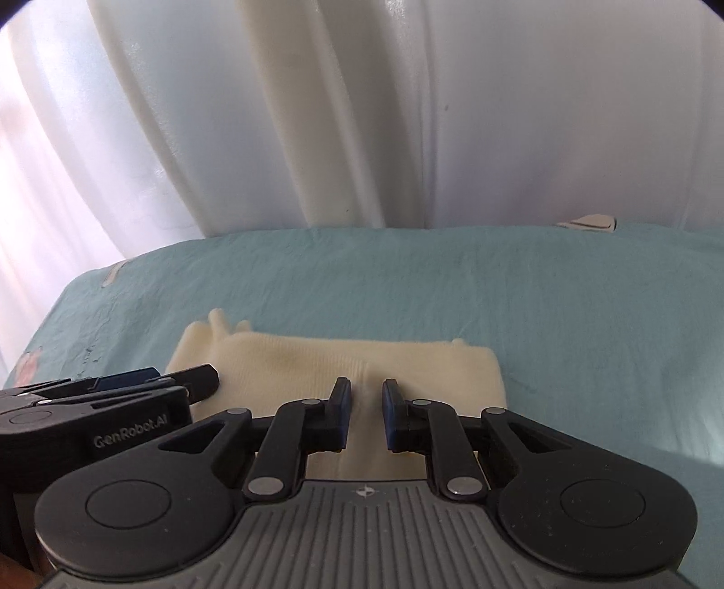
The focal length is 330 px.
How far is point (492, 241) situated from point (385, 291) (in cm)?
10.7

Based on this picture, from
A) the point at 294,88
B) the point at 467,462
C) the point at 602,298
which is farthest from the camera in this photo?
the point at 294,88

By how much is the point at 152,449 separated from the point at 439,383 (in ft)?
0.426

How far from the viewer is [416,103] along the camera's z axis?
31.4 cm

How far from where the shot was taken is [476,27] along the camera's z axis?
0.237 metres

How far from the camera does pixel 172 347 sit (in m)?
0.284

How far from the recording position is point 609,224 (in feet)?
0.959

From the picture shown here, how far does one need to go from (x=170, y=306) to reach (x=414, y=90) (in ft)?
1.168

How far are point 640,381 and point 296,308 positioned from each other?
0.864 feet

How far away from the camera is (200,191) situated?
1.389 ft

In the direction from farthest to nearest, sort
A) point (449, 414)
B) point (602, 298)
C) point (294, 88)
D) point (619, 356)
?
point (294, 88) > point (602, 298) > point (619, 356) > point (449, 414)

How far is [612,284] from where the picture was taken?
21.5 centimetres

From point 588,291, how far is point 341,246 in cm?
22.6

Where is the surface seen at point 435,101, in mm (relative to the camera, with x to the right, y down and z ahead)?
(80, -223, 309)

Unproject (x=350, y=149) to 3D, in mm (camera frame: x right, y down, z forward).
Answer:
(-10, -170, 334)

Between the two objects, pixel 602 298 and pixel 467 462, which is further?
pixel 602 298

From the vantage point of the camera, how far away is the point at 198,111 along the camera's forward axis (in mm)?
332

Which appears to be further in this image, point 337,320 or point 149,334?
point 149,334

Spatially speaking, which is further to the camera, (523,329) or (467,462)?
(523,329)

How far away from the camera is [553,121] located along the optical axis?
290mm

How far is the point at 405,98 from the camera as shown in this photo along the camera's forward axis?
309 mm

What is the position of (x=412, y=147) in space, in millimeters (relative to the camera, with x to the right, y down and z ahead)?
(58, -180, 346)

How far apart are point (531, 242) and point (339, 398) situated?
0.800ft
